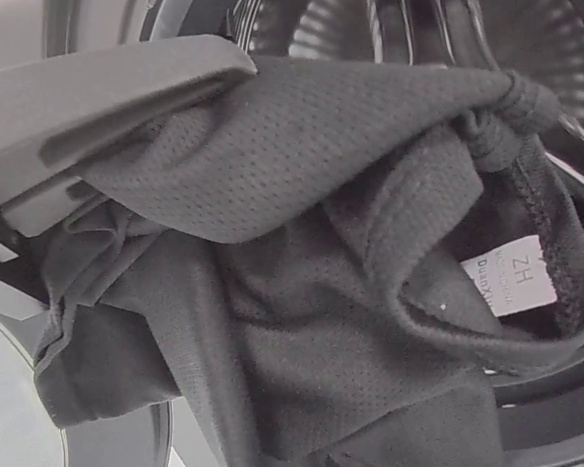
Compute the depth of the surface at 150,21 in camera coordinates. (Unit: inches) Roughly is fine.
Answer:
~6 in
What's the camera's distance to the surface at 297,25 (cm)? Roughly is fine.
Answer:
~42 cm
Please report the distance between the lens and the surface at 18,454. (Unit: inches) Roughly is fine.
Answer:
~7 in
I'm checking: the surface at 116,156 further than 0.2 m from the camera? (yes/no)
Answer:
no
